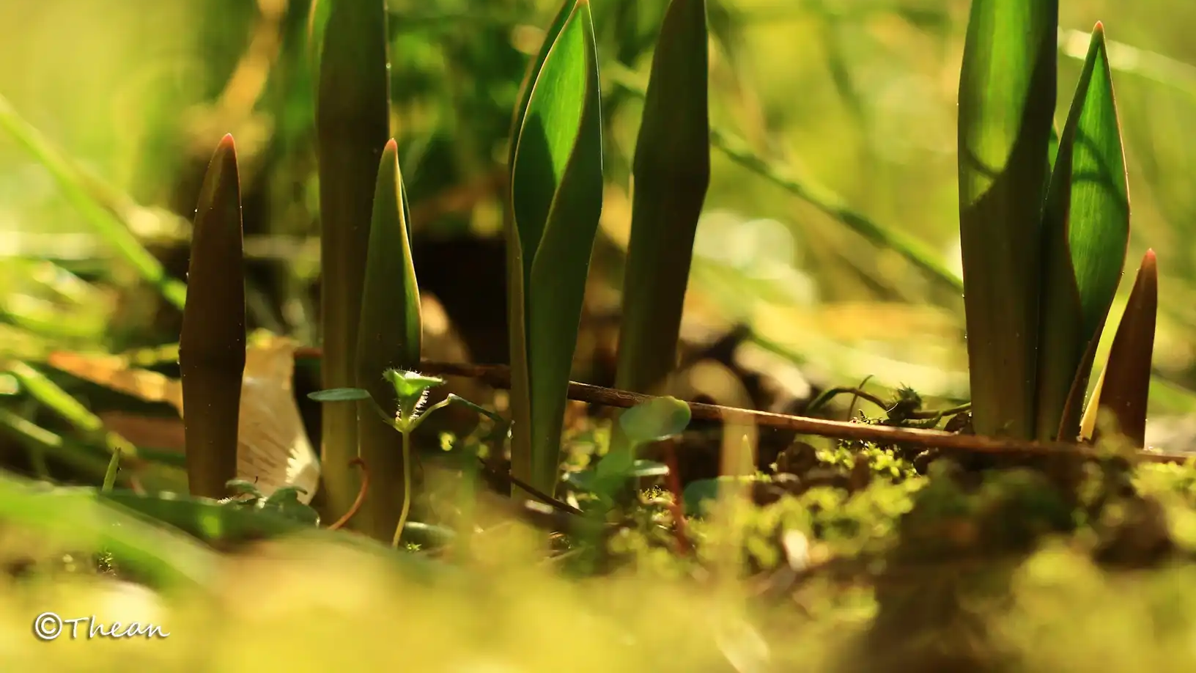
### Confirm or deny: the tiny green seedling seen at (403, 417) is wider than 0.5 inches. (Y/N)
Y

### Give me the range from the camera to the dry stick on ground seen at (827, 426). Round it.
8 inches

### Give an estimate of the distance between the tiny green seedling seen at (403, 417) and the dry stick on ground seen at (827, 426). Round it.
2 inches

